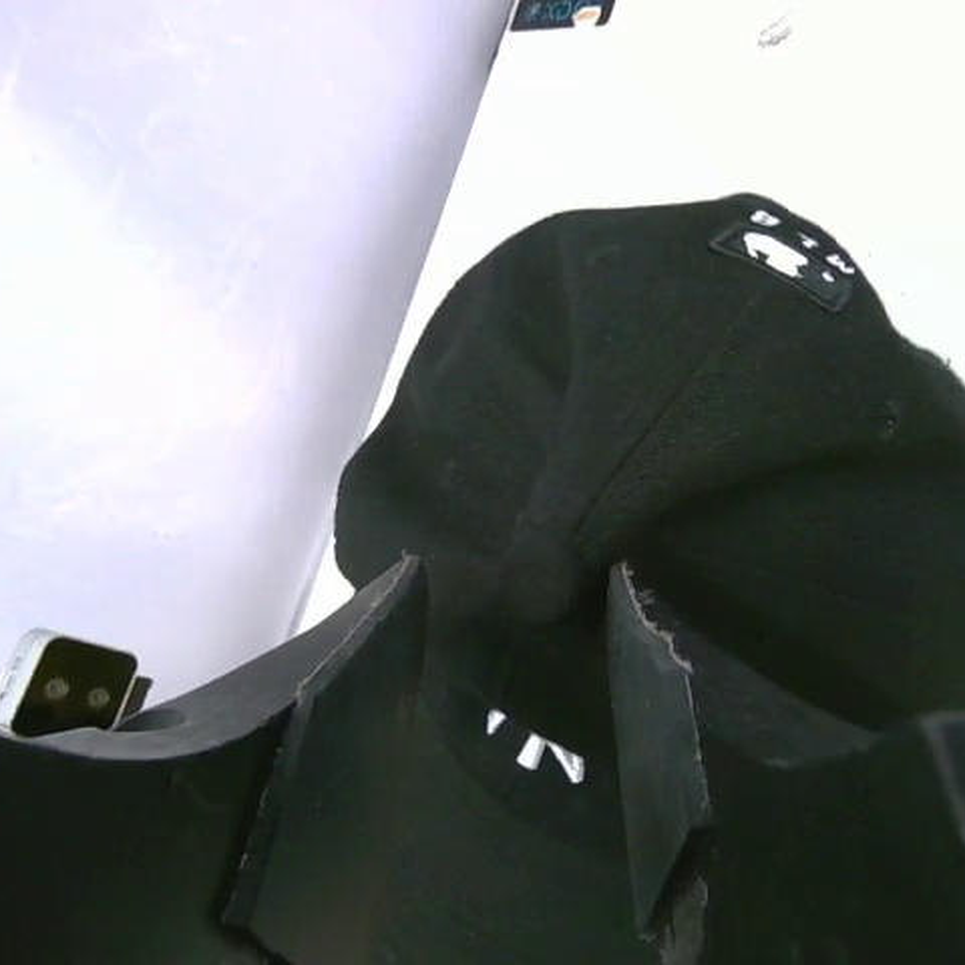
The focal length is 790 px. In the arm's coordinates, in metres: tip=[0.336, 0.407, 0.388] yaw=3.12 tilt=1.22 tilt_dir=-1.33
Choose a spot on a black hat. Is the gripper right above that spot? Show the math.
Black hat: at (865, 547)
Going straight down, the gripper lands at: (918, 660)
Gap right in the picture ~ 0.055 m (as if seen from straight overhead; perspective puts the point's pixel left of the landing spot)
Gap up in the picture ~ 0.007 m
Picture right, in the arm's axes = (cos(yaw), sin(yaw)) = (cos(3.12), sin(3.12)) = (-1.000, 0.022)
Picture up, in the arm's axes = (-sin(yaw), cos(yaw)) = (-0.022, -1.000)
Move = gap right * picture right + gap up * picture up = 0.055 * (-1.000, 0.022) + 0.007 * (-0.022, -1.000) = (-0.055, -0.006) m
Goal = tip + move = (0.336, 0.407) + (-0.055, -0.006) = (0.281, 0.401) m
Distance to move = sqrt((-0.055)**2 + (-0.006)**2) = 0.055 m
Lined up (within 0.02 m)? 0.055 >= 0.02, so no
